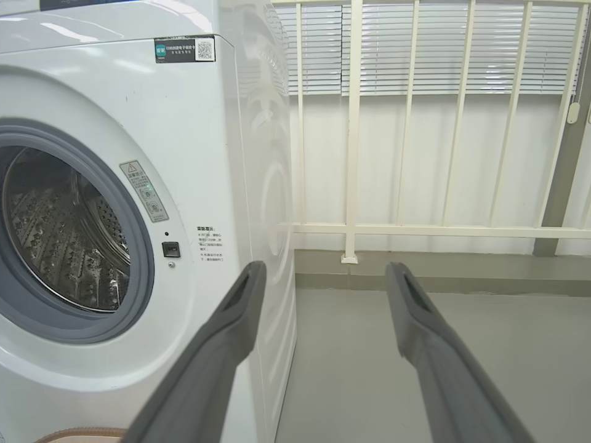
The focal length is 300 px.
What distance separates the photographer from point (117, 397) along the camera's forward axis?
0.47 m

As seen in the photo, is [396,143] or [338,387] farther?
[396,143]

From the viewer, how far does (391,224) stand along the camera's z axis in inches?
53.87

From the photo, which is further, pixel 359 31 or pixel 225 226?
pixel 359 31

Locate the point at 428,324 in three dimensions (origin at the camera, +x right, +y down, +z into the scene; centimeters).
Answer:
(3.4, 2.7, 7.4)

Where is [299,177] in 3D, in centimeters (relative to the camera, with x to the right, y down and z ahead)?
(1.8, -18.8, 133.8)

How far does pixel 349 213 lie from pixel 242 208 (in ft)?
3.02

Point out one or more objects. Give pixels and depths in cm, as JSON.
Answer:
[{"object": "cream railing", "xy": [458, 230], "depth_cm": 124.3}]

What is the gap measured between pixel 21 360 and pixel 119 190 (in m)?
0.37

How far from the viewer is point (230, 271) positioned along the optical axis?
387 mm

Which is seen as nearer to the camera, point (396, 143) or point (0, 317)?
point (0, 317)

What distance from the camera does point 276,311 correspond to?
579mm

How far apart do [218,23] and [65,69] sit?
0.586 ft

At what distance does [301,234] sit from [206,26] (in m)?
1.16

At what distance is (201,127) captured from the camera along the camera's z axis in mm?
347

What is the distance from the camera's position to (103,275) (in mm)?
687

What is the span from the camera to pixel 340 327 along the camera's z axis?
99.2 cm

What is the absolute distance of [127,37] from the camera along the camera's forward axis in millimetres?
337
